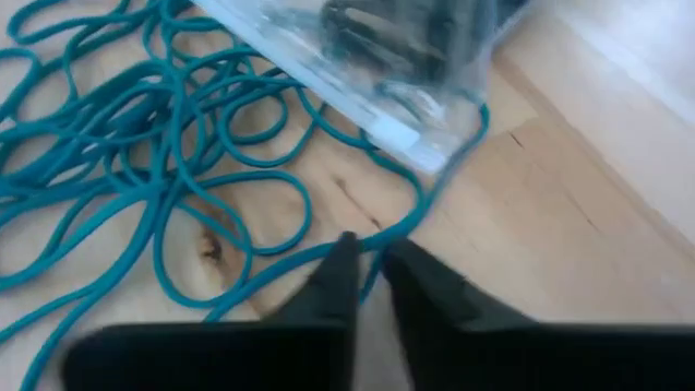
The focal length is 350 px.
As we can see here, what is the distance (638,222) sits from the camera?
0.318 ft

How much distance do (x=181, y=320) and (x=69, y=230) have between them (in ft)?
0.15

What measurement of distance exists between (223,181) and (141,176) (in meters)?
0.03

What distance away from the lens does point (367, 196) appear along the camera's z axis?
0.11m

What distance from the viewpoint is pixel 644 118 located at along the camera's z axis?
11.8 centimetres

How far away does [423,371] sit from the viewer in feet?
0.26

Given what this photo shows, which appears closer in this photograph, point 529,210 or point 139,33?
point 529,210

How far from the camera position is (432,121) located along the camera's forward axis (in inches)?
4.22

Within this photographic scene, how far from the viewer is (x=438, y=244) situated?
0.317ft

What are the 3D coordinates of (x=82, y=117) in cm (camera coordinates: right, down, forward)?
(-8.6, -2.5, 11.4)

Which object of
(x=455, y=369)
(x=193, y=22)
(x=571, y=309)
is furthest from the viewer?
(x=193, y=22)

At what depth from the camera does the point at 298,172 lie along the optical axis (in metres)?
0.11

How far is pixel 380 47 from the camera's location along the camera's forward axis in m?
0.12

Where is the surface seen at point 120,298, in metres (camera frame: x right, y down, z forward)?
(-0.063, 0.029, 0.097)

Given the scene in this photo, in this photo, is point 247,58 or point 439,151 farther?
point 247,58

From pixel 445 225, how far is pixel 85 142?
0.11 meters

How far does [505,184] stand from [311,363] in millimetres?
90

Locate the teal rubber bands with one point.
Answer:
[141,142]
